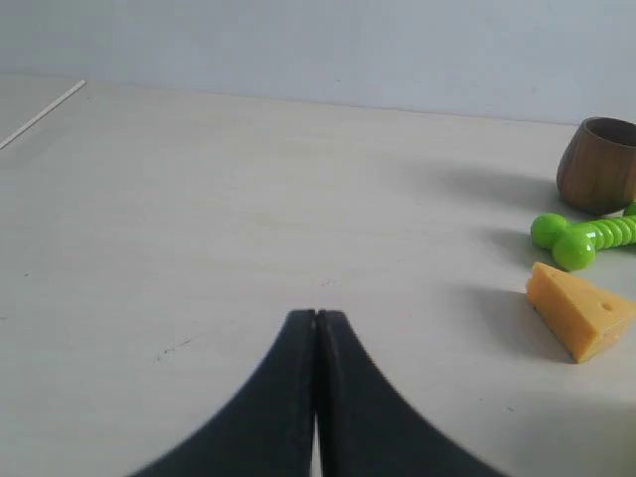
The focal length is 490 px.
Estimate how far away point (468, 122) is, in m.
0.533
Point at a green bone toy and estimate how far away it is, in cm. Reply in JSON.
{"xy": [572, 242], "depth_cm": 31.6}
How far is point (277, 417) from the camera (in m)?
0.072
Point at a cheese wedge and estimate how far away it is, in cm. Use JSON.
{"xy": [586, 317], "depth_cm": 25.8}
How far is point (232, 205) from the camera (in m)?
0.372
